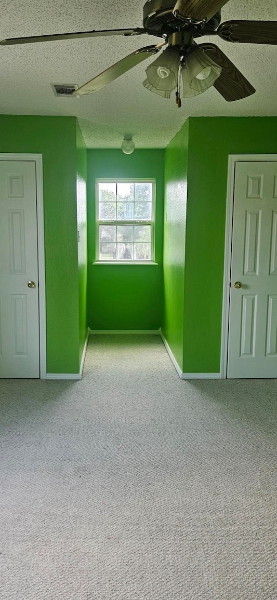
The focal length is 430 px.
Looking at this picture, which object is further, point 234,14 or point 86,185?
point 86,185

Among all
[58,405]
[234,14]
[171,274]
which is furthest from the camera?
[171,274]

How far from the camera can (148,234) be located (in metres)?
5.81

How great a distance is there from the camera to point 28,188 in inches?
151

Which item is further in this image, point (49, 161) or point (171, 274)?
point (171, 274)

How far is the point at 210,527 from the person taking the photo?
6.91 feet

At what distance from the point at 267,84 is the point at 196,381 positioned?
2567mm

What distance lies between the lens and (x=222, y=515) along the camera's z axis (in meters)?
2.19

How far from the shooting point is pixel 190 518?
2161 millimetres

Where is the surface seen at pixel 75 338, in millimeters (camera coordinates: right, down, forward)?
(-598, 365, 4027)

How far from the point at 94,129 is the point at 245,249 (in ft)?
6.37

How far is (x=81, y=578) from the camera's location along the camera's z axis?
177cm

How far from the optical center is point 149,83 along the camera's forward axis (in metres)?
1.62

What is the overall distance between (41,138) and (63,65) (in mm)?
1255

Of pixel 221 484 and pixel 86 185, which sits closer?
pixel 221 484

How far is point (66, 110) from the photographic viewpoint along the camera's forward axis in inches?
141

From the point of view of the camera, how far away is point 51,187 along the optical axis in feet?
12.6

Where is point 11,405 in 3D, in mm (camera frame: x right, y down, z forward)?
(-1047, 870, 3487)

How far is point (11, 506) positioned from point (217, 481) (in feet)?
3.78

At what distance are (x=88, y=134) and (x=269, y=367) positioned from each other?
308cm

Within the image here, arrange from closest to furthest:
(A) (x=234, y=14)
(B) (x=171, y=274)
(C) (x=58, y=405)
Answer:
(A) (x=234, y=14)
(C) (x=58, y=405)
(B) (x=171, y=274)

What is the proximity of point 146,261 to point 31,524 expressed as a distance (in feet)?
13.7

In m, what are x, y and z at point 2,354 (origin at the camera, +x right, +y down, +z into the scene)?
(-1.31, 0.53, 4.08)
